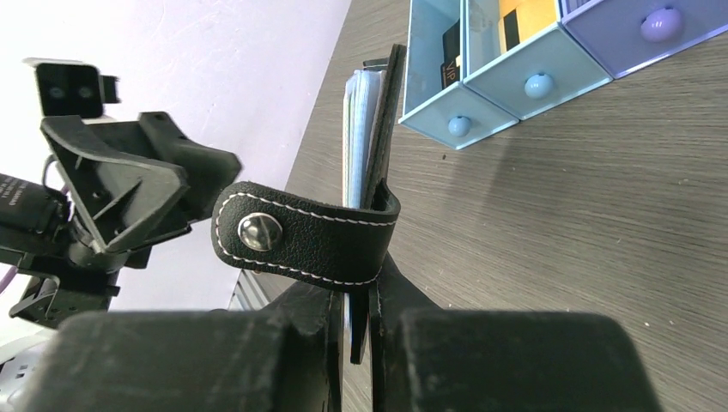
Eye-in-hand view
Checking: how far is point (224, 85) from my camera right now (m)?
Along the camera's viewing axis, point (224, 85) is 0.711 meters out.
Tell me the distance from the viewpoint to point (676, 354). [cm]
The distance from the camera to point (676, 354) is 19.6 centimeters.
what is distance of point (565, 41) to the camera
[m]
The distance from the camera to point (565, 41) is 0.235 meters.
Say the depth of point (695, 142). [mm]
From where the picture was taken, point (695, 142) is about 215 millimeters away.
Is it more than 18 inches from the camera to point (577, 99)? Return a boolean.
False
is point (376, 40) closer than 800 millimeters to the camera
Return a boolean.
True
